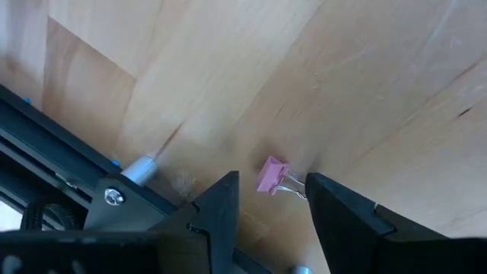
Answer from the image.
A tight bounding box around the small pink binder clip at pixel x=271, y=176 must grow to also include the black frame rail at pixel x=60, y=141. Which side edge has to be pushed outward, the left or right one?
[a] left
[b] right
a

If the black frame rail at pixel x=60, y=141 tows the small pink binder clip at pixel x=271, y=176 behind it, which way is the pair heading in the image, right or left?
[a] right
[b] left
b

